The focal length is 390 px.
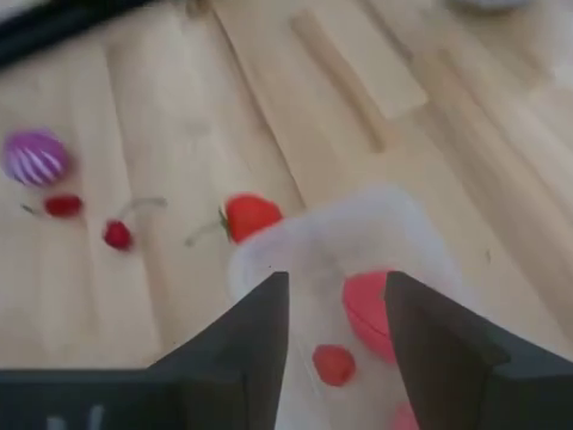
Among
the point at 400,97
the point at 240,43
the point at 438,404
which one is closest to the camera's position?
the point at 438,404

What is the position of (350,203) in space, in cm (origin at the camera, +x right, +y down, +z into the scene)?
(4.9, -0.9, 29.3)

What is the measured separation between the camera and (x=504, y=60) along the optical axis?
12.81 inches

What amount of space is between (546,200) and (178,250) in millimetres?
280

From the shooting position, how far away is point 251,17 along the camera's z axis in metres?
0.43

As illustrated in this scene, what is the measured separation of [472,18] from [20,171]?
0.44m

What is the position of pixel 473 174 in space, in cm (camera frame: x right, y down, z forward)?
(14.2, -3.0, 28.5)

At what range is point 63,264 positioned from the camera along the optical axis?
0.34 meters

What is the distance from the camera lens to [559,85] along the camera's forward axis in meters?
0.30

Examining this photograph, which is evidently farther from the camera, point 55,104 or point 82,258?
point 55,104

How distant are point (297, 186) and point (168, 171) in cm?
12.4

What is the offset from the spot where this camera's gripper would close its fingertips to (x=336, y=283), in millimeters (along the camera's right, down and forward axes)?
(19, 29, 165)

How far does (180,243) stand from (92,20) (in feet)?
1.12

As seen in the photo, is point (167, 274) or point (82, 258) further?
point (82, 258)

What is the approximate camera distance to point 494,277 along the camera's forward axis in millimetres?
249

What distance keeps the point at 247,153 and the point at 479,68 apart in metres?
0.21

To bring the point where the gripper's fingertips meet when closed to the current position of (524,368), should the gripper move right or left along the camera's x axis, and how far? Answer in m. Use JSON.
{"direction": "right", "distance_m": 0.019}

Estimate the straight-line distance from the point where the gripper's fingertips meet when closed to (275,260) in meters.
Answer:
0.16

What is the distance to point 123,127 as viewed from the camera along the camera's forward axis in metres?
0.40

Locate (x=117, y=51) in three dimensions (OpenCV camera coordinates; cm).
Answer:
(-19.5, -18.8, 45.6)

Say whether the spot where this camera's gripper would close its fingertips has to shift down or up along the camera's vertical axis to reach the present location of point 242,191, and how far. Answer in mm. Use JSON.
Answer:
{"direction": "up", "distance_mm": 39}

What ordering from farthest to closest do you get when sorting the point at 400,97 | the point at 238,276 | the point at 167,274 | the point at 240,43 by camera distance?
1. the point at 240,43
2. the point at 400,97
3. the point at 167,274
4. the point at 238,276

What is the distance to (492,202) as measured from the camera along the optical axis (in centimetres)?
27.2

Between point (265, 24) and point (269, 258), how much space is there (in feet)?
0.93

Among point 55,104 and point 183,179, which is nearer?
point 183,179

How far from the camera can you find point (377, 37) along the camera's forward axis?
0.37 meters

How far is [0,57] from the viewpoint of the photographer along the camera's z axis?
0.48 m
